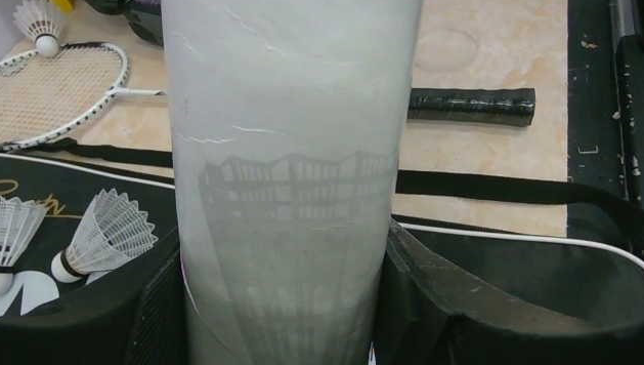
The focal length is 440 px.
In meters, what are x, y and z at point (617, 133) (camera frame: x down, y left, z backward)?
(-0.039, -0.236, -0.368)

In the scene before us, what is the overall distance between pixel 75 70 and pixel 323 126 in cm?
56.8

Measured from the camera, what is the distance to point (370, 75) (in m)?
0.083

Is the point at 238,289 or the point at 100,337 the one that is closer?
the point at 100,337

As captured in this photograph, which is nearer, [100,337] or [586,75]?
[100,337]

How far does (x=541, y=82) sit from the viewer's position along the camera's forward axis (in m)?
0.395

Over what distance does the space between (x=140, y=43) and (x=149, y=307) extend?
1.783ft

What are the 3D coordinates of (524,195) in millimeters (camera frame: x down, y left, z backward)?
(9, -145, -331)

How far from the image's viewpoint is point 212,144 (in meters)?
0.084

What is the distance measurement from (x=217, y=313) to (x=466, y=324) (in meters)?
0.056

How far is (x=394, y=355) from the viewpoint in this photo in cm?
9.7

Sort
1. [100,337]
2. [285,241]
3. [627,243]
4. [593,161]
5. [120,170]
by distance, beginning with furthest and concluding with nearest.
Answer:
[120,170], [593,161], [627,243], [285,241], [100,337]

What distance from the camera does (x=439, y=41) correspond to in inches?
17.59

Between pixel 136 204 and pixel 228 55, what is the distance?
0.317m

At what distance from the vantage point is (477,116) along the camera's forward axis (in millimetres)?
372

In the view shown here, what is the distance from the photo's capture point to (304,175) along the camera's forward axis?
0.084m

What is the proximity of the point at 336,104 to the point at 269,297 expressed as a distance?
0.042 metres

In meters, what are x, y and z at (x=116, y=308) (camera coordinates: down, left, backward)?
(0.020, 0.033, -0.070)

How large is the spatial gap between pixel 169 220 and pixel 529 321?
33.4cm

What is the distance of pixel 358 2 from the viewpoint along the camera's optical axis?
0.251 ft

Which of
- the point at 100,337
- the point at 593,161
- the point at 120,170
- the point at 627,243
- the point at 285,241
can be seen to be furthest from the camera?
the point at 120,170

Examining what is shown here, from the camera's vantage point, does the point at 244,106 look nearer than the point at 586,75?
Yes

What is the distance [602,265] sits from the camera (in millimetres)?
273
